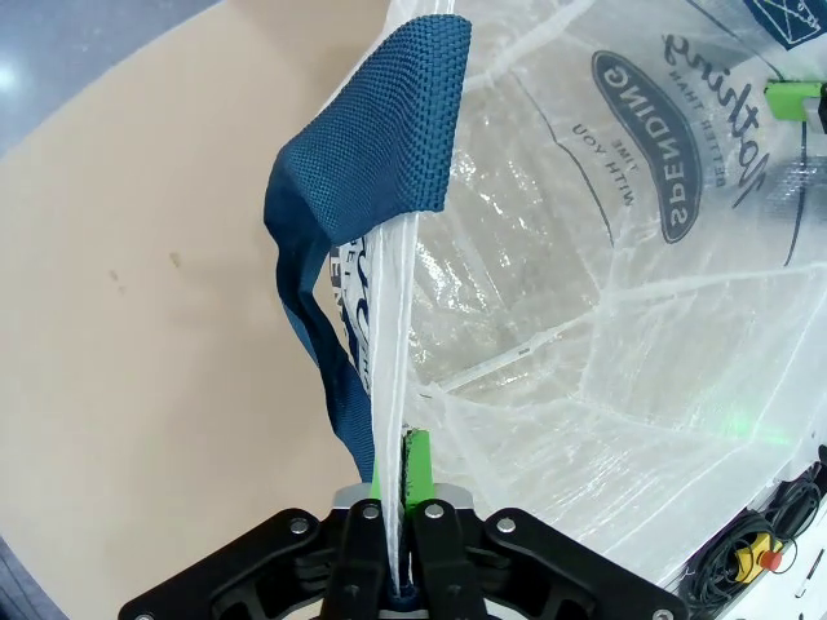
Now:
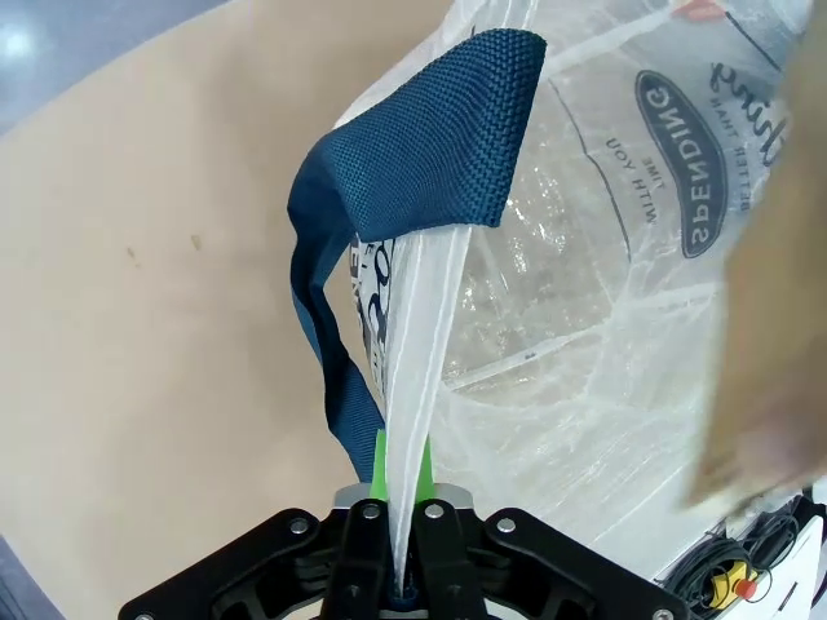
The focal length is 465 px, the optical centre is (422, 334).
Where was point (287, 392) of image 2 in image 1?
[294, 399]
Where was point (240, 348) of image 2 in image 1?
[245, 360]
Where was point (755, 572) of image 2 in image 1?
[779, 543]
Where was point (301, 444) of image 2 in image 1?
[312, 449]
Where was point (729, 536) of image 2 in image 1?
[750, 508]
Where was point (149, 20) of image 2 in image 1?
[126, 47]
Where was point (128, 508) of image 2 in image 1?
[150, 523]
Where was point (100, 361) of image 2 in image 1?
[110, 383]
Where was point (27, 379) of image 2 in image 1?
[42, 407]
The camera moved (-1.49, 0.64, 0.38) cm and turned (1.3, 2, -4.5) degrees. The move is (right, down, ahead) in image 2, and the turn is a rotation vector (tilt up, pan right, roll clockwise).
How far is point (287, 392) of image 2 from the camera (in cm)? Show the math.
Same point in image 1: (294, 399)
Lens distortion: small
With the camera's turn undone = (294, 399) rotated by (-1.3, -2, 4.5) degrees = (271, 399)
Disparity in x = 271 - 287 = -16 px
Pixels from centre = 271 - 422 = -151 px
Depth = (focal length · move right - pixels from centre · move ahead) / disparity = (465 · (-1.49) - (-151) · 0.38) / (-16) = (-692.85 - (-57.38)) / (-16) = -635.47 / (-16) = 39.7 cm
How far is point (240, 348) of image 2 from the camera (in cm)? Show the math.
Same point in image 1: (245, 360)
Lens distortion: too large to triangulate
Estimated depth ≈ 37.4 cm
